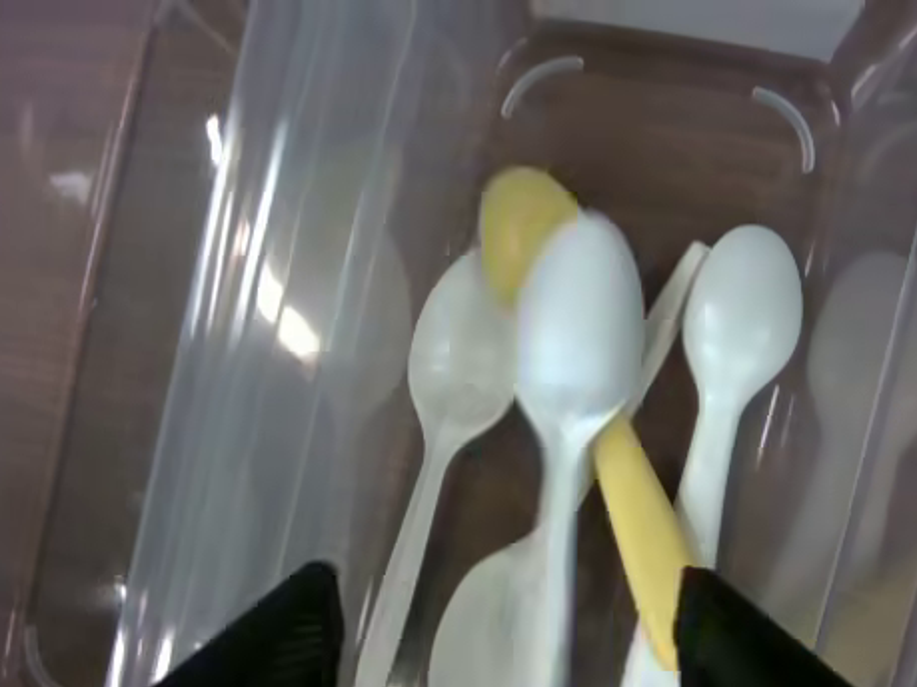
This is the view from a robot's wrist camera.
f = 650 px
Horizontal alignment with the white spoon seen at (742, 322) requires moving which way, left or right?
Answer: right
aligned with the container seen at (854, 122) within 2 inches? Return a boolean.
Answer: False
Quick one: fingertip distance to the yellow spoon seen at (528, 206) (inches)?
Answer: 4.5
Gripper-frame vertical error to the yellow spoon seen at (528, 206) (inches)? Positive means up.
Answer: 1.4
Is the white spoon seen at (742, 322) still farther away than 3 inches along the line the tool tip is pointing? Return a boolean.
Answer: True
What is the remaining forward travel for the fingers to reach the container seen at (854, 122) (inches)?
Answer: 5.5
